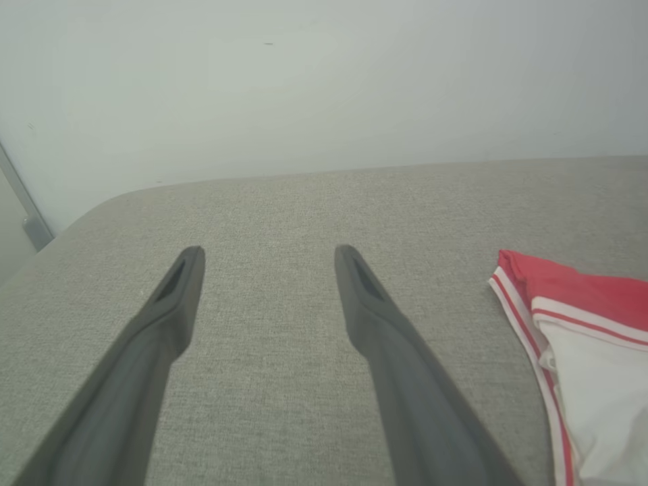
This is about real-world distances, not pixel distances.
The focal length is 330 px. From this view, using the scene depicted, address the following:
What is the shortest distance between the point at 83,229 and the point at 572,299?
0.51 meters

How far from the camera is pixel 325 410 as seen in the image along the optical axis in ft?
0.63

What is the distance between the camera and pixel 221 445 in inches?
6.95

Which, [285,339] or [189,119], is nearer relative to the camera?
[285,339]

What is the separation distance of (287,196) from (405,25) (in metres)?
0.34

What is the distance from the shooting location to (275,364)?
0.702 feet

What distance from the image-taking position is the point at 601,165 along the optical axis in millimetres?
422

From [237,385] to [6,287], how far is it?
320 mm

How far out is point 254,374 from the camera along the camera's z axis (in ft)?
0.68

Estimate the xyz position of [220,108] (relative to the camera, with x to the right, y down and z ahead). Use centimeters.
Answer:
(-19.3, -25.3, 58.7)

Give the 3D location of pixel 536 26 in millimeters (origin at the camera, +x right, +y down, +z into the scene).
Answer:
(324, -330, 514)

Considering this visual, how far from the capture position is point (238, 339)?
228 millimetres

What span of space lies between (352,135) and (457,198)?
30.4 cm

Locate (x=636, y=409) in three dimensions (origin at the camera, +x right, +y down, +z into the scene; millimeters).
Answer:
(151, 81, 171)

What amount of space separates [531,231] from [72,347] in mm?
393

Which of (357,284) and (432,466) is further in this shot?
(357,284)

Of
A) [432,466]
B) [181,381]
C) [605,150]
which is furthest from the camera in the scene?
[605,150]

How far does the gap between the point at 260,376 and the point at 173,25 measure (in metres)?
0.58

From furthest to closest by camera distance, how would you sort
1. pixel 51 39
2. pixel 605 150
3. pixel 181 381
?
pixel 605 150
pixel 51 39
pixel 181 381

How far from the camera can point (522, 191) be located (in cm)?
37.3

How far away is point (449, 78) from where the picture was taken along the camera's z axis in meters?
0.56

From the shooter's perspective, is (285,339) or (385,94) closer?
(285,339)

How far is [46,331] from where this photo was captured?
0.806 feet
